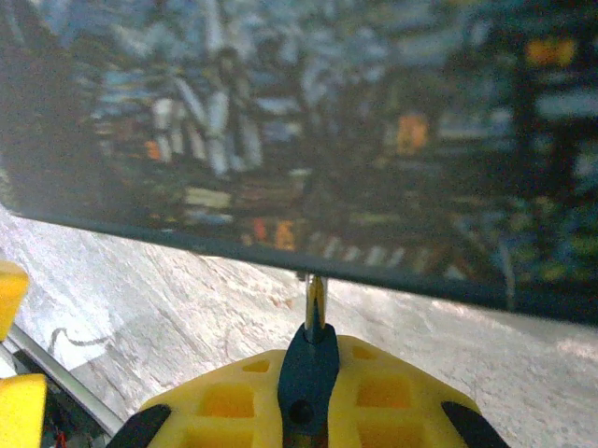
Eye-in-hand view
Query: What's the camera depth reading for the point at (266, 336)? Answer in cm. Answer in JSON.
Result: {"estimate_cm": 15.9}
Query: How far does the camera sit from the point at (531, 394)? Answer in cm. Answer in JSON.
Result: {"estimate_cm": 9.9}
Query: I'd like the distance from the camera to the point at (459, 333). Answer in cm. Answer in JSON.
Result: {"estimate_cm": 10.7}
Query: How far are the point at (459, 333) and the point at (295, 312) from each other? Answer in cm. Answer in JSON.
Result: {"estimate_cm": 6.1}
Query: Given the point at (66, 322) and the point at (523, 321), return the one closer to the camera. Answer in JSON.
Result: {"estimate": "point at (523, 321)"}
Query: Say the depth of the point at (295, 312). Answer in cm. Answer in JSON.
Result: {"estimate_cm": 14.4}
Query: What's the distance from my viewpoint to the point at (142, 374)? Answer in cm. Answer in JSON.
Result: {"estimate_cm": 24.6}
Query: Measure the straight-line distance from the point at (142, 374) to the point at (523, 321). Answer in cm. Answer in JSON.
Result: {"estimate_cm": 23.7}
